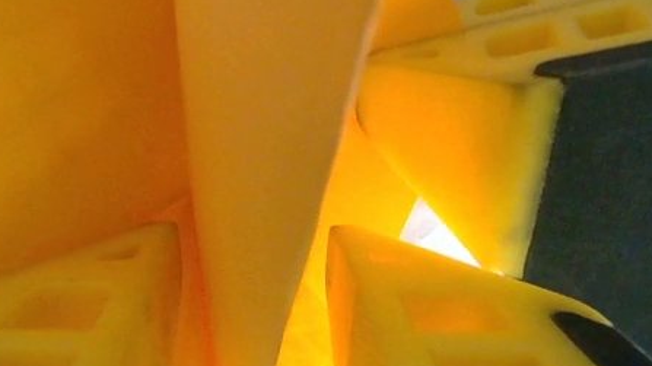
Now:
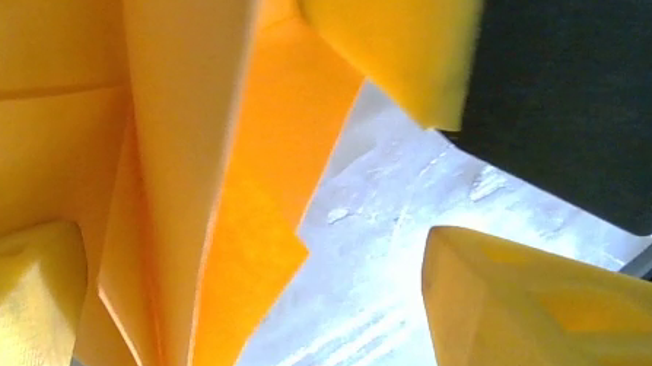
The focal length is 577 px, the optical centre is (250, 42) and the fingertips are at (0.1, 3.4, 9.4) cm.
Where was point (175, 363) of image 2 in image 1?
out of view
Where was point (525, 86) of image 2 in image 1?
[596, 243]
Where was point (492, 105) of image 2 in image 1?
[557, 258]
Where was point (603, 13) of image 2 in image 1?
out of view
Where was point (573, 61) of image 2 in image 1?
[651, 224]
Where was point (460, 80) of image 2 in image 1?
[522, 231]
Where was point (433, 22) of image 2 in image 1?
[494, 169]
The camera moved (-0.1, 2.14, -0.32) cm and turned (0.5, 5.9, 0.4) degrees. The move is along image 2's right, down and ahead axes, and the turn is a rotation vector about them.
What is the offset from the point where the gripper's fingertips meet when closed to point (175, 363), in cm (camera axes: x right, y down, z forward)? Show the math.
In image 1: out of view, so can't triangulate
Depth by eye ≈ 10.9 cm
Right of the camera = (x - centre x) * depth / focal length = (175 - 250) * 10.9 / 577 = -1.4 cm
Down from the camera = (y - centre y) * depth / focal length = (363 - 42) * 10.9 / 577 = 6.1 cm
Offset = (right, down, depth) - fingertips = (-1.4, 6.1, 10.9) - (0.1, 3.4, 9.4) = (-1.5, 2.7, 1.5) cm
Would closing now pinch that exact spot? no
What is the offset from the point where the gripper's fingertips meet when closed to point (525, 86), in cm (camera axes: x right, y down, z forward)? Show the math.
In image 1: (596, 243)
Lens distortion: small
Corrected for the turn = (596, 243) rotated by (-0.5, -5.9, -0.4) degrees = (522, 236)
Shift in y = 236 - 86 = 150 px
Pixels from centre = 236 - 42 = 194 px
Depth = (focal length * move down - pixels from centre * move ahead) / shift = (577 * 2.14 - 194 * (-0.32)) / 150 = (1234.78 - (-62.08)) / 150 = 1296.86 / 150 = 8.6 cm
Right of the camera = (x - centre x) * depth / focal length = (525 - 250) * 8.6 / 577 = 4.1 cm
Down from the camera = (y - centre y) * depth / focal length = (86 - 42) * 8.6 / 577 = 0.7 cm
Offset = (right, down, depth) - fingertips = (4.1, 0.7, 8.6) - (0.1, 3.4, 9.4) = (4.0, -2.7, -0.8) cm
Would closing now pinch that exact spot? no
